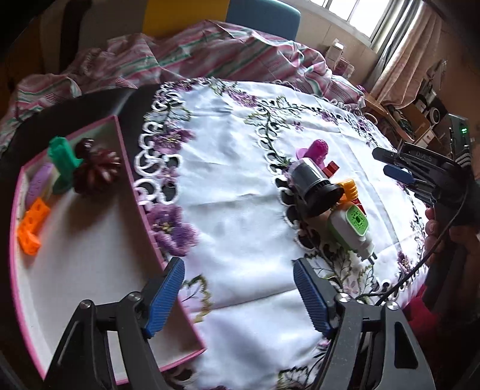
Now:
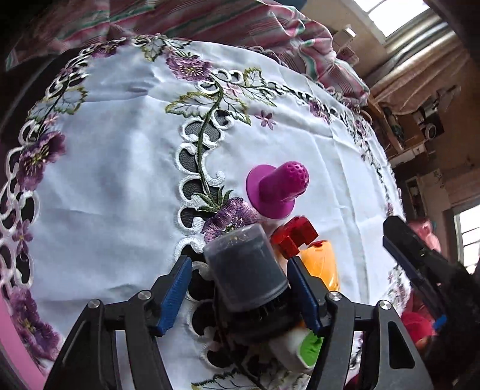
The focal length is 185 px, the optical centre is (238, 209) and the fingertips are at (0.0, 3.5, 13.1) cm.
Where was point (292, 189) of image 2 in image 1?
[321, 151]
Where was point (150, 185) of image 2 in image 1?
[251, 154]
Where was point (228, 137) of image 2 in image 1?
[281, 135]
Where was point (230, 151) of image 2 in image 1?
[284, 141]
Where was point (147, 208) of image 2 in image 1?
[252, 163]
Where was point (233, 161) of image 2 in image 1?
[287, 146]
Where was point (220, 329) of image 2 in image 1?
[303, 222]
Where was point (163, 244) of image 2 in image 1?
[265, 177]
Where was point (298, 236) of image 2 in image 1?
[331, 169]
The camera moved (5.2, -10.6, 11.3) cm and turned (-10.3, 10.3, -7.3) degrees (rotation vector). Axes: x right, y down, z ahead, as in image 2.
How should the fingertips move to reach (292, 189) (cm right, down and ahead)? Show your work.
In image 1: (321, 151)
Lens distortion: too large to triangulate
Depth: about 14.6 cm
Right of the camera: about 4.4 cm
Down from the camera: about -1.7 cm
From the fingertips = (right, down, depth) - fingertips = (4.4, -1.7, 14.6) - (0.0, 3.5, 13.1) = (4.4, -5.2, 1.5) cm
Would closing now pinch that exact spot? no
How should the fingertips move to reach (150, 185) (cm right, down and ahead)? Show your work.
In image 1: (251, 154)
Lens distortion: too large to triangulate
Depth: about 12.6 cm
Right of the camera: about -6.6 cm
Down from the camera: about -1.8 cm
From the fingertips = (right, down, depth) - fingertips = (-6.6, -1.8, 12.6) - (0.0, 3.5, 13.1) = (-6.6, -5.3, -0.5) cm
Would closing now pinch that exact spot? no
